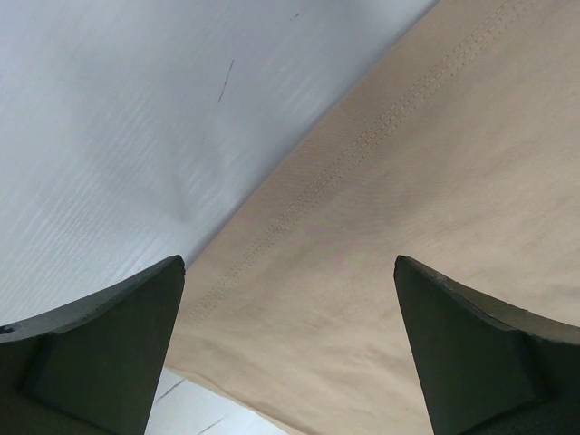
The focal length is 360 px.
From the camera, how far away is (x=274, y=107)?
0.144m

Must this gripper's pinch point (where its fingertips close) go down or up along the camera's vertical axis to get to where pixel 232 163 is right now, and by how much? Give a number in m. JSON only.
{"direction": "up", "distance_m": 0.043}

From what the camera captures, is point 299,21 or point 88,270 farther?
point 88,270

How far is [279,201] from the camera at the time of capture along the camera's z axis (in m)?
0.163

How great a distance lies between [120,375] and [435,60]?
0.499 feet

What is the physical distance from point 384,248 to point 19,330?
145mm

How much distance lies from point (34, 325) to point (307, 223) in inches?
4.46

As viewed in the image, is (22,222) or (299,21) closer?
(299,21)

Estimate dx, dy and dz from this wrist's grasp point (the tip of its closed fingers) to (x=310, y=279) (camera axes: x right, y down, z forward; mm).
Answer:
(13, 12, 33)

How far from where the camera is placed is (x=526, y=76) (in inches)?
5.46

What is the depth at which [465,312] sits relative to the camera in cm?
8.8

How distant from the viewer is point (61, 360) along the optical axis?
7.2 cm

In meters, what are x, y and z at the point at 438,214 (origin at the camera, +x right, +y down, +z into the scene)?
(0.071, -0.004, 0.166)

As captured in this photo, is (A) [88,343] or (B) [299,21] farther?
(B) [299,21]

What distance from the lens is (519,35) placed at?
132 millimetres

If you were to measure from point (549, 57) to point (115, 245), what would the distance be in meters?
0.204

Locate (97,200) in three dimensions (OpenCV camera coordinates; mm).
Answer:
(-87, -10, 162)

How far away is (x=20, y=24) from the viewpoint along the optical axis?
13.0 centimetres

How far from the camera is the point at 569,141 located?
0.494 feet

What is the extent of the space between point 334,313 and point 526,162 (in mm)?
117

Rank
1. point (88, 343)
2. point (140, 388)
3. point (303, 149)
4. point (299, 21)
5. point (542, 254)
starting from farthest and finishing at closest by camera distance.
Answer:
point (542, 254) > point (303, 149) > point (299, 21) > point (140, 388) > point (88, 343)

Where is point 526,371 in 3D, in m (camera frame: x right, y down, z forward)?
(0.045, 0.028, 0.065)

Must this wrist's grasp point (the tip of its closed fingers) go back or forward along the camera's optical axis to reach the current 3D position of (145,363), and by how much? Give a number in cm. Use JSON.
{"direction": "back", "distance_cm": 3.8}

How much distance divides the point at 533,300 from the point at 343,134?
142 mm

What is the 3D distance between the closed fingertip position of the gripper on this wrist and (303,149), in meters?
0.049

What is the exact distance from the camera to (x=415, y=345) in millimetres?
125

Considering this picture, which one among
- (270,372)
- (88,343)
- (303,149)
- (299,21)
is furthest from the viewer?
(270,372)
